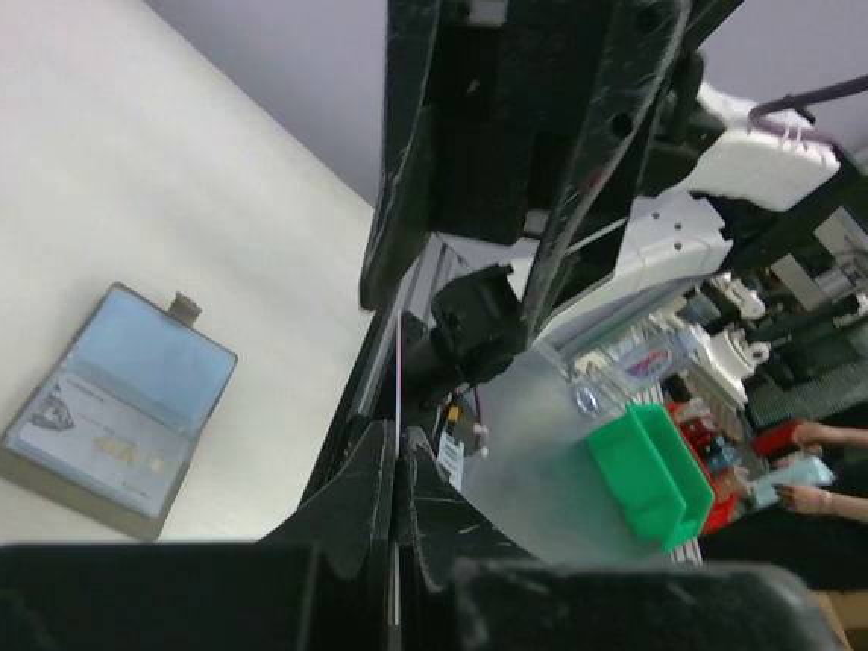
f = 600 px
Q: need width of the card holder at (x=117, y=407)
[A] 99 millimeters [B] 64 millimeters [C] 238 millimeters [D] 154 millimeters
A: A
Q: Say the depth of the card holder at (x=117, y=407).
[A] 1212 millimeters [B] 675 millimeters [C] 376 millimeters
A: C
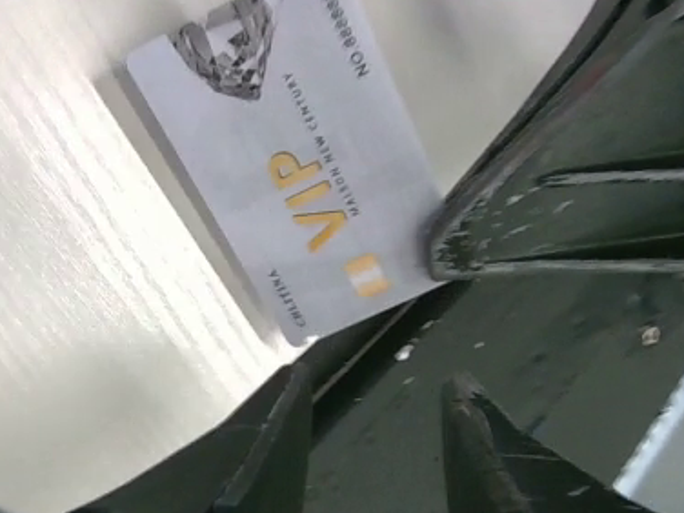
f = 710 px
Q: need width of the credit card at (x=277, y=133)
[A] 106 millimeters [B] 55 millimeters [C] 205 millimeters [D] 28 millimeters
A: B
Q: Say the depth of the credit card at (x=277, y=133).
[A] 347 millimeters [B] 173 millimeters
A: B
